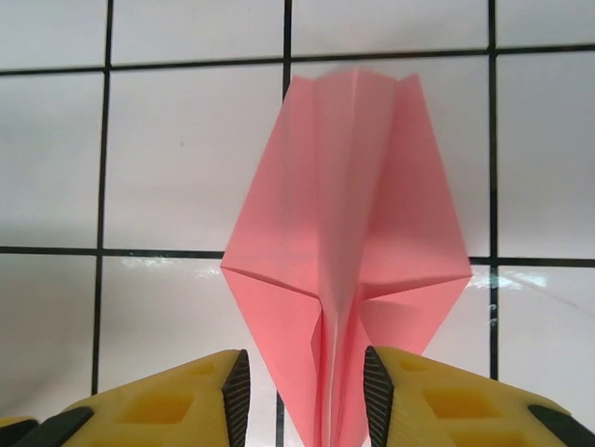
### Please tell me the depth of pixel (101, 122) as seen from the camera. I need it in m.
0.207 m

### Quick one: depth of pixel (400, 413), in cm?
6.2 cm

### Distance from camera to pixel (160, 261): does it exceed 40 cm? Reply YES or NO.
NO

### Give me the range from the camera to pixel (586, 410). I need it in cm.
17.0 cm

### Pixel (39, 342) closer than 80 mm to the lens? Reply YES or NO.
NO

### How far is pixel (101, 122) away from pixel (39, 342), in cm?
12.5 cm

